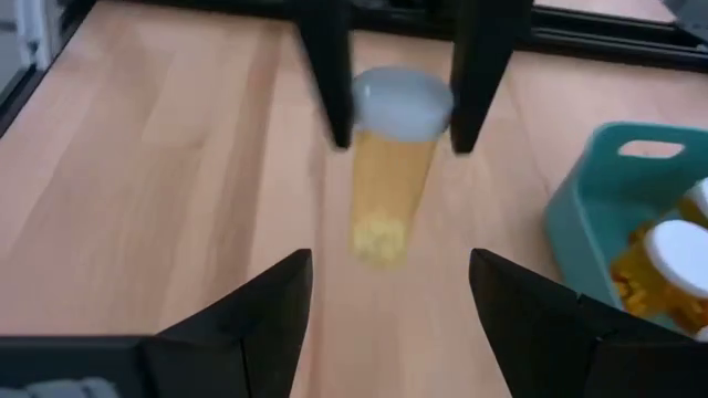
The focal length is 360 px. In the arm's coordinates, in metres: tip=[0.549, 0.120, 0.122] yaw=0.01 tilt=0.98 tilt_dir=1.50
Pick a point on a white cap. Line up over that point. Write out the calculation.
White cap: at (404, 101)
Spot straight below the gripper: (351, 352)
Error right in the picture ~ -0.005 m, after correcting for the viewing angle (in raw pixels, the point is right of the landing spot)
Error up in the picture ~ 0.018 m
Picture right, in the arm's axes = (cos(yaw), sin(yaw)) = (cos(0.01), sin(0.01)) = (1.000, 0.010)
Picture up, in the arm's axes = (-sin(yaw), cos(yaw)) = (-0.010, 1.000)
Move = error right * picture right + error up * picture up = -0.005 * (1.000, 0.010) + 0.018 * (-0.010, 1.000) = (-0.005, 0.018) m
Target = tip + move = (0.549, 0.120) + (-0.005, 0.018) = (0.544, 0.138) m
Distance to move = sqrt((-0.005)**2 + 0.018**2) = 0.019 m
Lined up before moving (within 0.02 m)? 0.019 < 0.02, so yes
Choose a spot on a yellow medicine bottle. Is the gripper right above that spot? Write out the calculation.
Yellow medicine bottle: at (659, 270)
Spot straight below the gripper: (351, 352)
Error right in the picture ~ 0.165 m
Error up in the picture ~ 0.033 m
Picture right, in the arm's axes = (cos(yaw), sin(yaw)) = (cos(0.01), sin(0.01)) = (1.000, 0.010)
Picture up, in the arm's axes = (-sin(yaw), cos(yaw)) = (-0.010, 1.000)
Move = error right * picture right + error up * picture up = 0.165 * (1.000, 0.010) + 0.033 * (-0.010, 1.000) = (0.165, 0.035) m
Target = tip + move = (0.549, 0.120) + (0.165, 0.035) = (0.714, 0.155) m
Distance to move = sqrt(0.165**2 + 0.035**2) = 0.169 m
Lined up (within 0.02 m)? 0.169 >= 0.02, so no
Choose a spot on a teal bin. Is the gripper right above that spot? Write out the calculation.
Teal bin: at (621, 188)
Spot straight below the gripper: (351, 352)
Error right in the picture ~ 0.215 m
Error up in the picture ~ 0.125 m
Picture right, in the arm's axes = (cos(yaw), sin(yaw)) = (cos(0.01), sin(0.01)) = (1.000, 0.010)
Picture up, in the arm's axes = (-sin(yaw), cos(yaw)) = (-0.010, 1.000)
Move = error right * picture right + error up * picture up = 0.215 * (1.000, 0.010) + 0.125 * (-0.010, 1.000) = (0.214, 0.127) m
Target = tip + move = (0.549, 0.120) + (0.214, 0.127) = (0.763, 0.247) m
Distance to move = sqrt(0.214**2 + 0.127**2) = 0.249 m
Lined up (within 0.02 m)? 0.249 >= 0.02, so no
